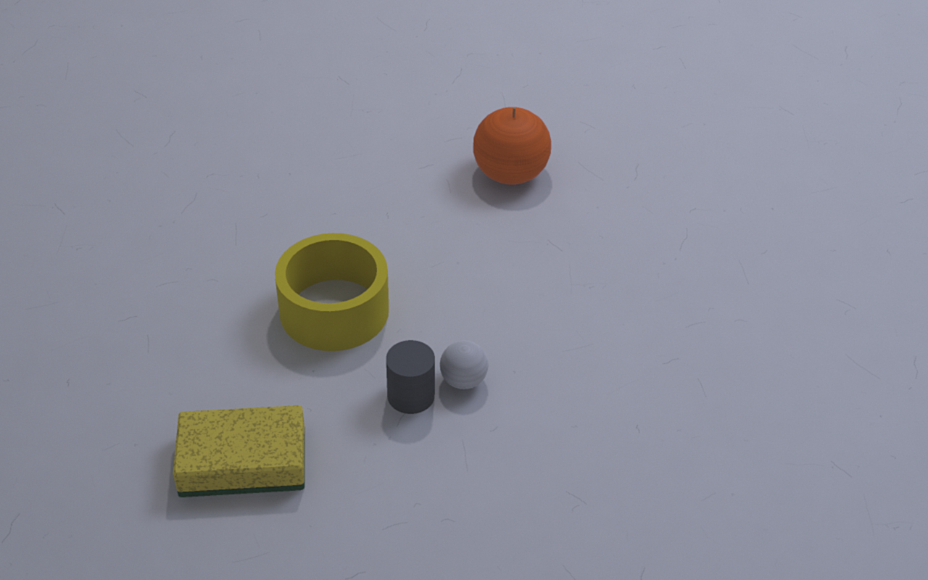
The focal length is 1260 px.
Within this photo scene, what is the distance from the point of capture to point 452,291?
3.625 feet

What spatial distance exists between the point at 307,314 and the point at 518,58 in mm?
466

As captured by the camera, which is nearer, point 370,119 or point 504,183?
point 504,183

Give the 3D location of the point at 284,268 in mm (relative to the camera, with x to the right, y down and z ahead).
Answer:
(-150, -18, 1053)

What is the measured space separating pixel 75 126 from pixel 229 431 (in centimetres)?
45.9

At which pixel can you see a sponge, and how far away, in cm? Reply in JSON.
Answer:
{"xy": [240, 451], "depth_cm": 94.1}

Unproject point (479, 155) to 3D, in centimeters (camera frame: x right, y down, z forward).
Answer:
(1.5, -12.6, 117.9)

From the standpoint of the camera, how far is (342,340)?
1.045 m

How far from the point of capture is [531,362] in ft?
3.440

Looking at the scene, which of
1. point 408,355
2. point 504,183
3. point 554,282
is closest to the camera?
point 408,355

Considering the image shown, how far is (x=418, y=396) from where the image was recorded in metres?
0.993

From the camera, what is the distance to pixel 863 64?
1363 millimetres

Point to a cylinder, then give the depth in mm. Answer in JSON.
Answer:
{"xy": [410, 376], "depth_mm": 975}

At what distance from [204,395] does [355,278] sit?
173 mm

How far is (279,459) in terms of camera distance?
0.936m

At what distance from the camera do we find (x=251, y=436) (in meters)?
0.951

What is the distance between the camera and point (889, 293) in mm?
1113

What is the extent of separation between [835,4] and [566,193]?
472mm

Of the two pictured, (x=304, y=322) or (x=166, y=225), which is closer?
(x=304, y=322)
